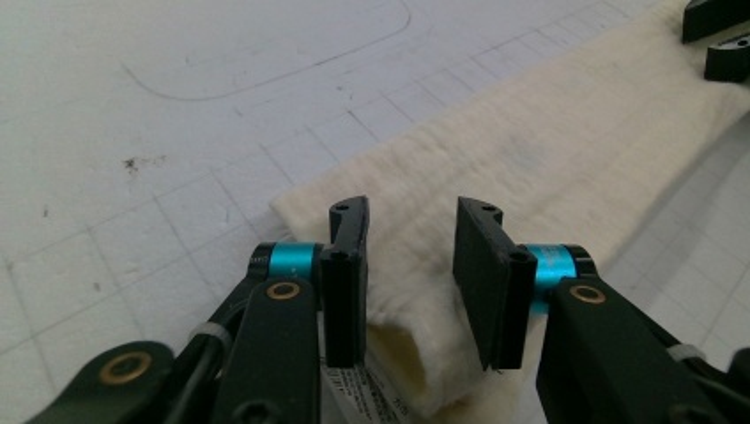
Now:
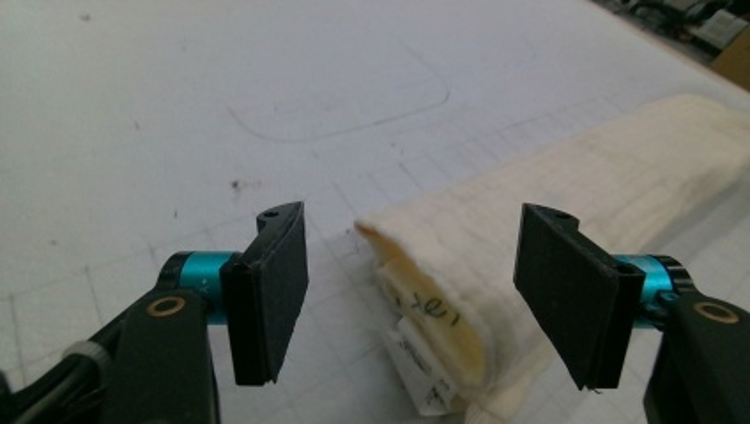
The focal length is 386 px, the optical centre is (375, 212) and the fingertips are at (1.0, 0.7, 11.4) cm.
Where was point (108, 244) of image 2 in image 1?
out of view
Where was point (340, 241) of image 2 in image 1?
[269, 220]
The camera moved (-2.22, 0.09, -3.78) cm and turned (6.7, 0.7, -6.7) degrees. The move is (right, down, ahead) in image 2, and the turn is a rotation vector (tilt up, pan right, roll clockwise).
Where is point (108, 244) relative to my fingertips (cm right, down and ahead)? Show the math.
In image 1: out of view, so can't triangulate
Depth ≈ 13.8 cm
Right of the camera ≈ -9.7 cm
Down from the camera ≈ 1.2 cm
From the fingertips = (right, down, depth) - fingertips = (-9.7, 1.2, 13.8) - (1.0, 0.7, 11.4) = (-10.7, 0.5, 2.4) cm
Is that point where the fingertips would close? no
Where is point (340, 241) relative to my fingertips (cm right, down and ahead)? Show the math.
In image 1: (269, 220)
Lens distortion: small
Corrected for the turn = (269, 220) rotated by (-6.7, -0.7, 6.7) degrees = (260, 253)
Disparity in x = 260 - 340 = -80 px
Pixels from centre = 260 - 375 = -115 px
Depth = (focal length · move right - pixels from centre · move ahead) / disparity = (386 · (-2.22) - (-115) · (-3.78)) / (-80) = (-856.92 - 434.7) / (-80) = -1291.62 / (-80) = 16.1 cm
Right of the camera = (x - centre x) · depth / focal length = (340 - 375) · 16.1 / 386 = -1.5 cm
Down from the camera = (y - centre y) · depth / focal length = (241 - 212) · 16.1 / 386 = 1.2 cm
From the fingertips = (right, down, depth) - fingertips = (-1.5, 1.2, 16.1) - (1.0, 0.7, 11.4) = (-2.5, 0.5, 4.7) cm
Is that point where the fingertips would close? no
